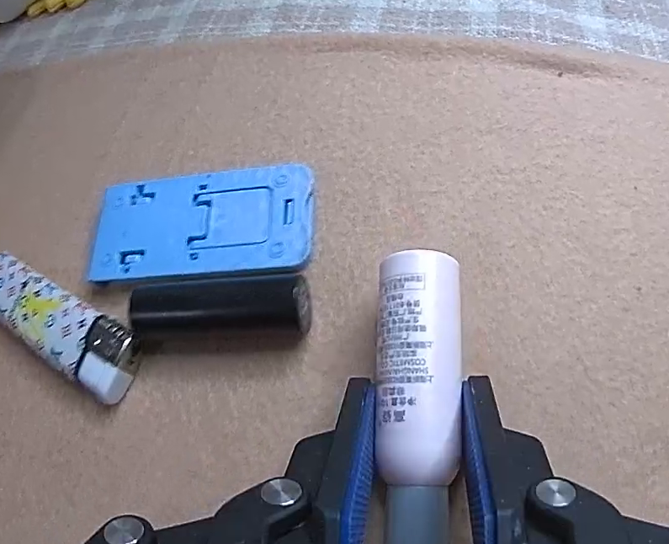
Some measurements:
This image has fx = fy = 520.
How far does the camera sit from the black cylinder @ (218,312), in centimetres? Just the number. -> 13.9
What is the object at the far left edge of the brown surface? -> It is a lighter with a colourful pattern on a white body.
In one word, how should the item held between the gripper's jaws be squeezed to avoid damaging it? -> Gently
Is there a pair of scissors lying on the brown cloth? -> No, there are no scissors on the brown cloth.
Looking at this photo, what's the depth of the patterned lighter @ (58,328), in centimetres? Just the number. -> 14.9
closest to cam between pixel (312,246) and pixel (48,190)? -> pixel (312,246)
